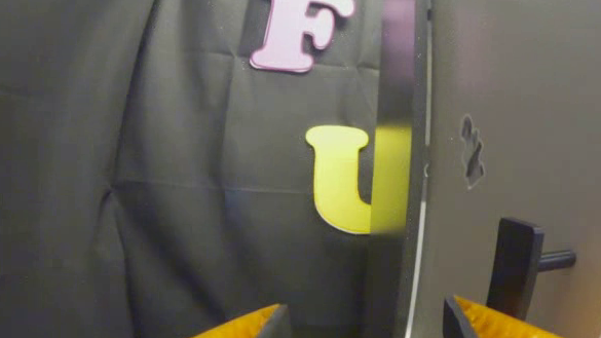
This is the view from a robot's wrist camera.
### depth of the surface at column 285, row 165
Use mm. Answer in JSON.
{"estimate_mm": 947}

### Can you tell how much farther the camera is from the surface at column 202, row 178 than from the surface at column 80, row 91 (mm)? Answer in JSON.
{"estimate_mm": 212}

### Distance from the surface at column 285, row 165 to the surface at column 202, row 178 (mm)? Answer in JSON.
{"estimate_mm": 240}

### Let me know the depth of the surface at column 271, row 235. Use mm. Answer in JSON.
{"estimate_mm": 921}

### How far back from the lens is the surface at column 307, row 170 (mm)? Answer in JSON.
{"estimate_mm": 952}

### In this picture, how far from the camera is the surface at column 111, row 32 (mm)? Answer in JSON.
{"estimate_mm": 762}

